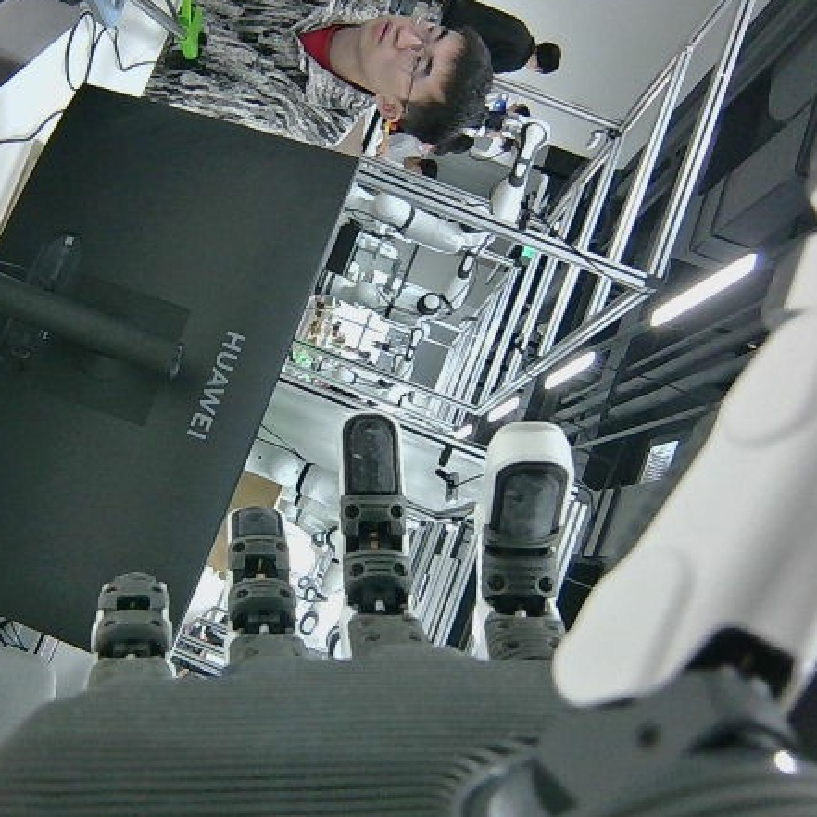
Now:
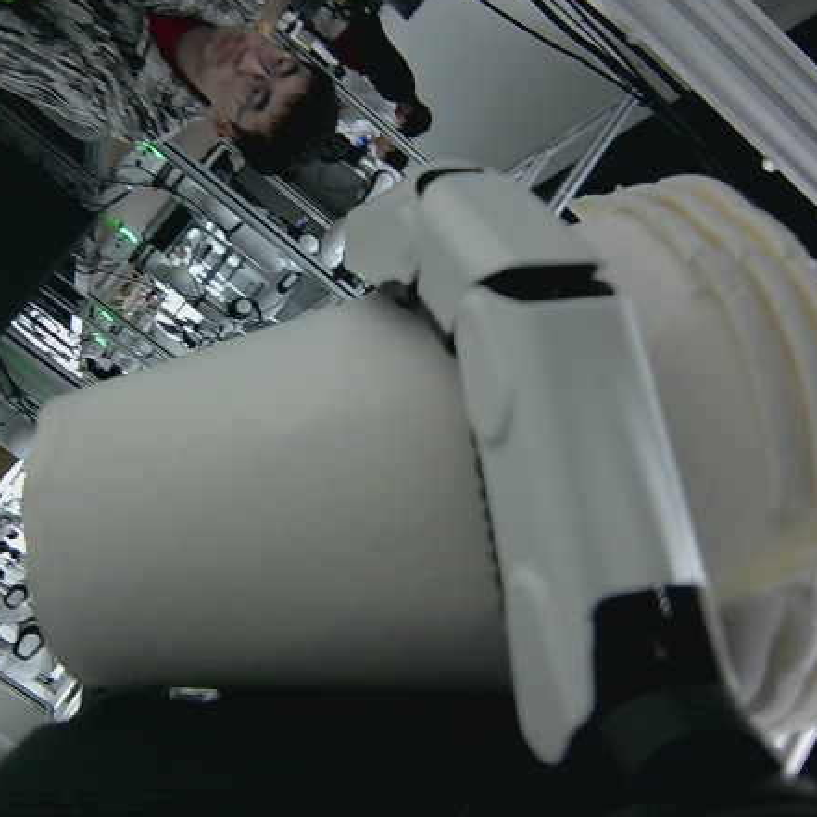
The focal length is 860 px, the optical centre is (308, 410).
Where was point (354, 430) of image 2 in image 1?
out of view
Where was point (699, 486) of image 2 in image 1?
out of view
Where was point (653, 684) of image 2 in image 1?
on the gripper
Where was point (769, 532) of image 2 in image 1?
out of view
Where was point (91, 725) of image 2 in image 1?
on the gripper
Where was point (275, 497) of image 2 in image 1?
out of view
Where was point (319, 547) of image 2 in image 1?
out of view
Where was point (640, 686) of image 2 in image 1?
on the gripper
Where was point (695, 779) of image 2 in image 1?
on the gripper
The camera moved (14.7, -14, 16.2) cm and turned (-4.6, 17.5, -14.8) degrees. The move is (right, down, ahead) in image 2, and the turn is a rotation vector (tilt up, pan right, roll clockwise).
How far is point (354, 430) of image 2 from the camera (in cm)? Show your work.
Match in image 1: out of view, so can't triangulate
Depth by eye ~ 10.8 cm
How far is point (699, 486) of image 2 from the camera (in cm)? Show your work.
Match in image 1: out of view, so can't triangulate
Depth by eye ~ 10.1 cm
